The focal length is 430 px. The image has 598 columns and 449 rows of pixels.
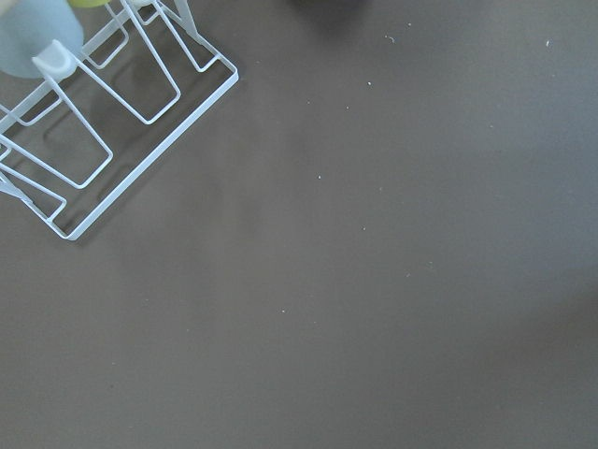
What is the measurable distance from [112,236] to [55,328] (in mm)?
96

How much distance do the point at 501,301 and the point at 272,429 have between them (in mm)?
241

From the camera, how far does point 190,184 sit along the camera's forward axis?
1.370ft

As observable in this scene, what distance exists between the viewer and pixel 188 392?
1.268 ft

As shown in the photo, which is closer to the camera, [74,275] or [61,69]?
[61,69]

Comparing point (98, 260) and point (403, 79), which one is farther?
point (403, 79)

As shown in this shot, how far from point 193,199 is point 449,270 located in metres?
0.253

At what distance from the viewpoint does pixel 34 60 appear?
0.269 m

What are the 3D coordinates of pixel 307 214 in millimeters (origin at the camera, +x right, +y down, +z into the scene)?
(8, -12, 417)

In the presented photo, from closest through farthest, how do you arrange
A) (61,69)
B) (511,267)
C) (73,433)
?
1. (61,69)
2. (73,433)
3. (511,267)

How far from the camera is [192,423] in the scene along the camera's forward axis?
382 mm

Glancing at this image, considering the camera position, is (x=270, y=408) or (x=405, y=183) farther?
(x=405, y=183)

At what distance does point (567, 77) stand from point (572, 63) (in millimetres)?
17

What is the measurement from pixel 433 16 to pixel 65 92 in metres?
0.382

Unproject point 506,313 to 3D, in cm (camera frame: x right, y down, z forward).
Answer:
(19.5, 8.1, 40.8)

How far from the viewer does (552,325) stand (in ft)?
1.336

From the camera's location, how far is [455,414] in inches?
15.41

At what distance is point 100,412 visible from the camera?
1.250 feet

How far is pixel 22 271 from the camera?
0.399 metres

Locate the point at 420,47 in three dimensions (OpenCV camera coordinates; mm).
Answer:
(126, -186, 450)

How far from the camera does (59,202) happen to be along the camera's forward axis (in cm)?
40.9

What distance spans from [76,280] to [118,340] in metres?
0.068

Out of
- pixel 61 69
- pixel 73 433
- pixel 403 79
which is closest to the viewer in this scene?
pixel 61 69
